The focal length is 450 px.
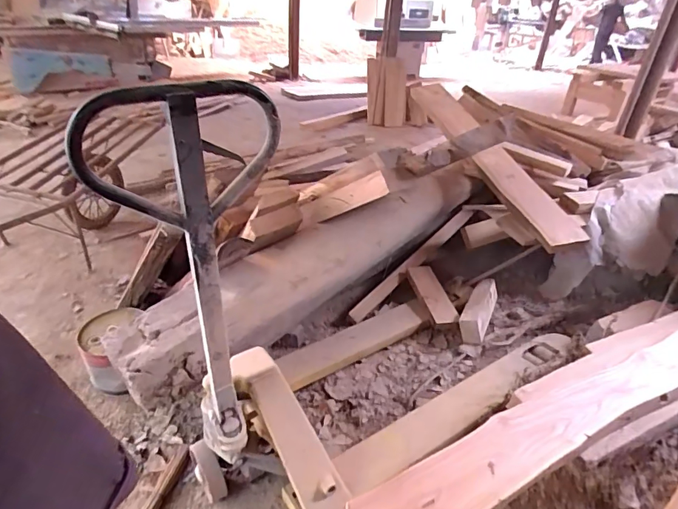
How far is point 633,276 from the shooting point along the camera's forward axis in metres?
2.22

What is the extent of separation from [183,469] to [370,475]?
637 mm

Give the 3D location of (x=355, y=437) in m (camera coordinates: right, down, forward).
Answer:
(0.062, 0.667, 1.655)

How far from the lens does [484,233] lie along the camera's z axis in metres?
2.59

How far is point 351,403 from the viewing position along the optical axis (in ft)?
5.74

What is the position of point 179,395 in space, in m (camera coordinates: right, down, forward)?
(-0.488, 0.432, 1.384)

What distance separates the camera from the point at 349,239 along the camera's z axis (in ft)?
6.92

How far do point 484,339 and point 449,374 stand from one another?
0.27 m

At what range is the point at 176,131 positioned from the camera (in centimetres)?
84.7

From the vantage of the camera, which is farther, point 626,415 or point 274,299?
point 274,299

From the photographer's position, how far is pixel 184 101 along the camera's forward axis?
82.7 centimetres

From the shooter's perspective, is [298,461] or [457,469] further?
[298,461]

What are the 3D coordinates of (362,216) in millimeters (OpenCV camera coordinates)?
(121, -200, 2388)

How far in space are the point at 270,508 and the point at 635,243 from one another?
7.325 ft

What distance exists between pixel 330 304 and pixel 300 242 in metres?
0.44

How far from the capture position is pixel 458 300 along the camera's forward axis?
7.519ft

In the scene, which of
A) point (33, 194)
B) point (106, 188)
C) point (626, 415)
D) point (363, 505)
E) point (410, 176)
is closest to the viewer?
point (106, 188)

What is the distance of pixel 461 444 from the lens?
113.9 cm

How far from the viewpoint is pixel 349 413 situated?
171.0cm

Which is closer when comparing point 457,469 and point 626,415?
point 457,469

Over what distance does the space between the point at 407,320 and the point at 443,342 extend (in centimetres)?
19.2

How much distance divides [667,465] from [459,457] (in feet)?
2.44

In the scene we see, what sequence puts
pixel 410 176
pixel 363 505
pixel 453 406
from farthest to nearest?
pixel 410 176 → pixel 453 406 → pixel 363 505
